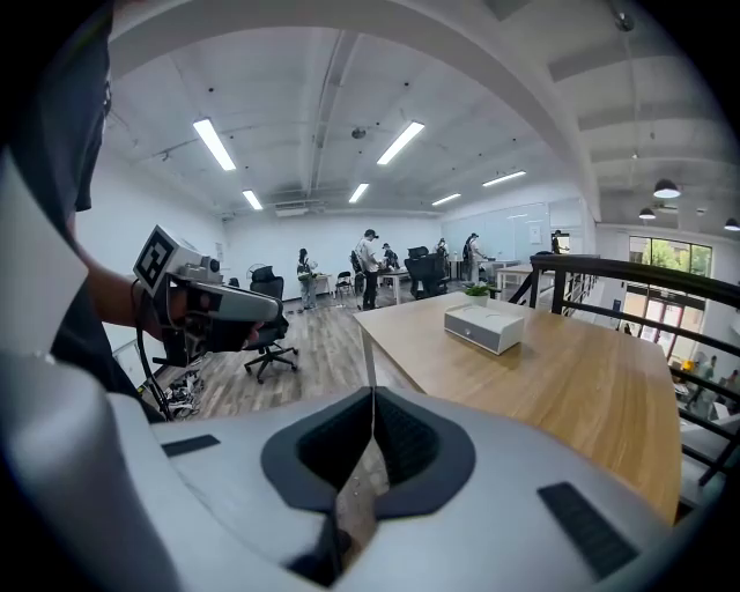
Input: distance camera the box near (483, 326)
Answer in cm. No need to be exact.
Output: 47 centimeters
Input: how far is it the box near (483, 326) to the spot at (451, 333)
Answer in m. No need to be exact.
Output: 0.15 meters
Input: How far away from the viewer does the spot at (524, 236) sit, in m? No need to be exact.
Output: 3.76 meters
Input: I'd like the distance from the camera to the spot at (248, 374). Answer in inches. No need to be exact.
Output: 66 inches
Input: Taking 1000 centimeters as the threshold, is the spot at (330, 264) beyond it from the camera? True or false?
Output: False
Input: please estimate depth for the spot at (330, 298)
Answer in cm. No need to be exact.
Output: 507 centimeters
